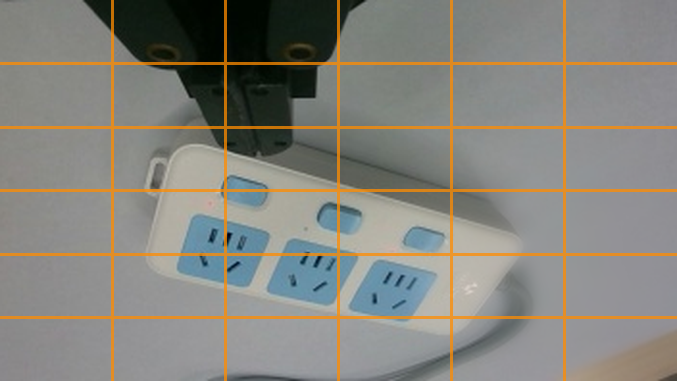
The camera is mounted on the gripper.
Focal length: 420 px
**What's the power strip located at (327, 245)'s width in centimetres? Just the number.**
7.3

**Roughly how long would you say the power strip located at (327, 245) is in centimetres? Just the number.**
17.5

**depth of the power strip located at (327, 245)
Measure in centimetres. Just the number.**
18.5

